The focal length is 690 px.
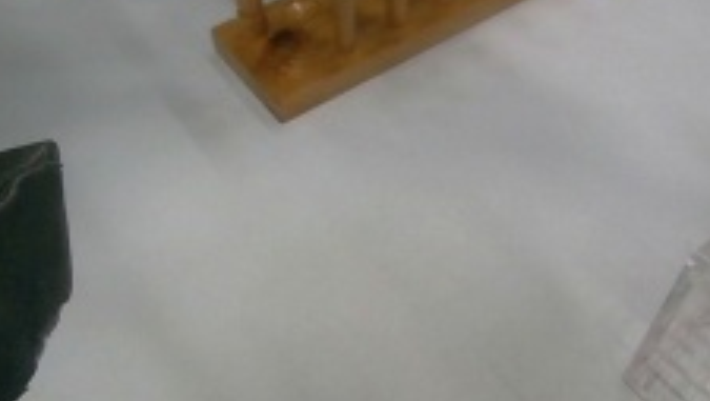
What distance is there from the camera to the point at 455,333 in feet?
0.817

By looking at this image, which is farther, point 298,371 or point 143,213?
point 143,213

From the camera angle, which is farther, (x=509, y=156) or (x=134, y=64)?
(x=134, y=64)

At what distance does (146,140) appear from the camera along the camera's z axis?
0.310m

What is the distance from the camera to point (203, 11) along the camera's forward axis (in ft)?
1.210

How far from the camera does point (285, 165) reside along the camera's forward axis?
29.9cm

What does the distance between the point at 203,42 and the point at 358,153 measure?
11.4 cm

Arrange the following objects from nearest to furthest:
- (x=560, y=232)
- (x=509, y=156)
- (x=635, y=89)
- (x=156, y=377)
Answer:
(x=156, y=377) < (x=560, y=232) < (x=509, y=156) < (x=635, y=89)

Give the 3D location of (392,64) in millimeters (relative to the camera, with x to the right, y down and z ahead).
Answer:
(18, -67, 332)

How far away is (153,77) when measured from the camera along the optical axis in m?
0.337

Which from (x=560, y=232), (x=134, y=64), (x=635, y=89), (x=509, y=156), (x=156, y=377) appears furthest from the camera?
(x=134, y=64)

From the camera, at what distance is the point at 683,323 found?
0.670 ft

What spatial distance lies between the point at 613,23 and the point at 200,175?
222 millimetres

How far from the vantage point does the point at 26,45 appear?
1.165ft

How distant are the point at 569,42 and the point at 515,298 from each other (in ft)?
0.494

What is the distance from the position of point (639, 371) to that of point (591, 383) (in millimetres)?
16

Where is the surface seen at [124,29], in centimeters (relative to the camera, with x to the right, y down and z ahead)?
(-12.5, -9.3, 36.1)

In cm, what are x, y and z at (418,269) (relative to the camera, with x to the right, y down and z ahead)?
(2.4, 2.6, 26.5)

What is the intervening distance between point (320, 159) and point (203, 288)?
77 mm

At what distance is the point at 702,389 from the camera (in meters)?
0.231

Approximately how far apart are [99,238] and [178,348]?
0.207 feet

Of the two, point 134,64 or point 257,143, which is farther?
point 134,64

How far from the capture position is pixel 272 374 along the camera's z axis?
9.49 inches
